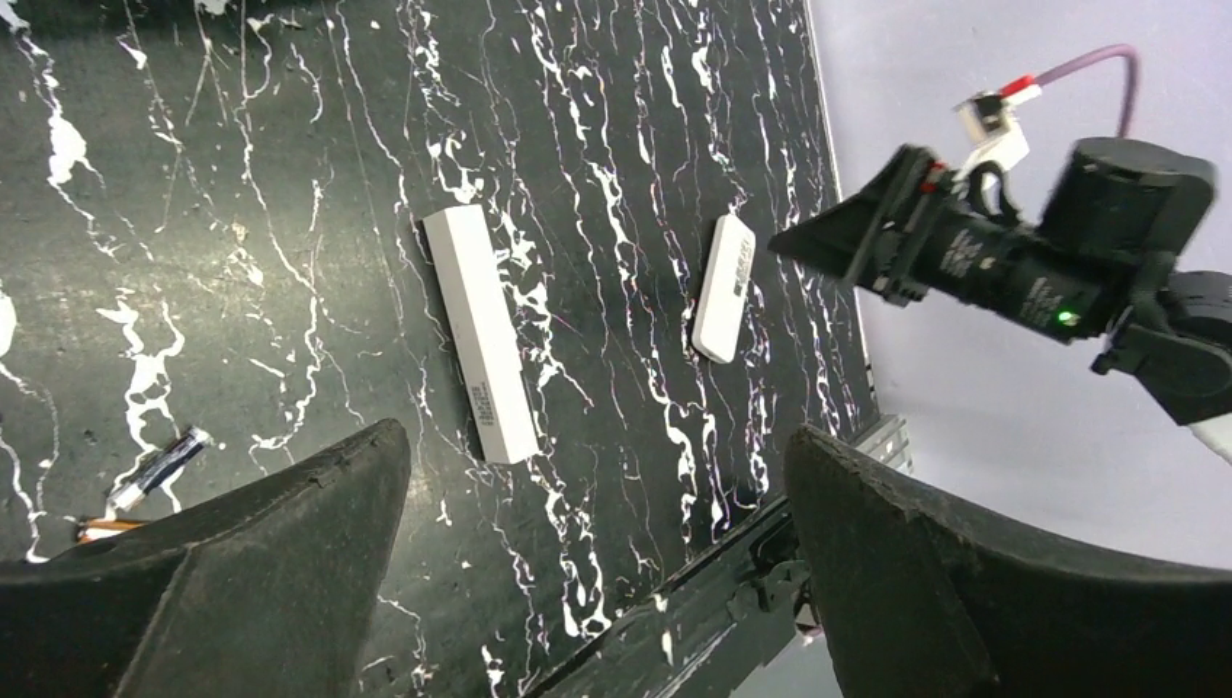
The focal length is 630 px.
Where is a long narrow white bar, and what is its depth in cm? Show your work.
Pixel: (485, 338)
Edge pixels: (451, 209), (516, 461)
Size in pixels = √((516 − 451)² + (461 − 209)²) = 260 px
Physical size ≈ 14.9 cm
Distance = focal length × physical size ÷ size in pixels = 630 × 14.9 ÷ 260 = 36.1 cm
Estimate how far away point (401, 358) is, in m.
0.354
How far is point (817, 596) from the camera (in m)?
0.126
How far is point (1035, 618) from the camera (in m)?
0.063
